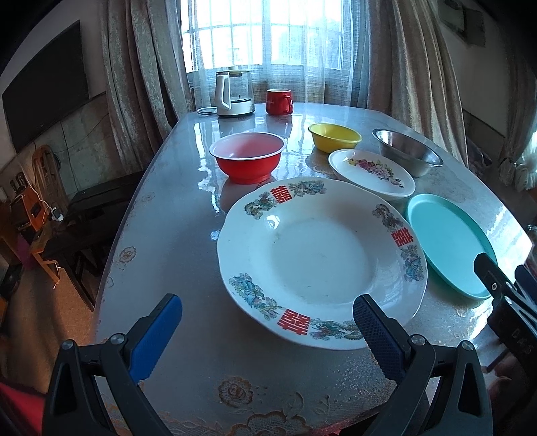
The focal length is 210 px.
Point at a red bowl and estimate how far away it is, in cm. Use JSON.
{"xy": [247, 150], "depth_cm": 33.5}
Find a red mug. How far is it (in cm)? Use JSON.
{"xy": [278, 103], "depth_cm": 56.0}
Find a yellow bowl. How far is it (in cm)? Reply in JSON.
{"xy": [331, 138], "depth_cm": 34.3}
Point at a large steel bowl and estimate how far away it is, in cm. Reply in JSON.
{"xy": [412, 161], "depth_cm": 30.1}
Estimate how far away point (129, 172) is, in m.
1.061
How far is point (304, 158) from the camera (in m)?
0.365
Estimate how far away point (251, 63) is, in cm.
101.1
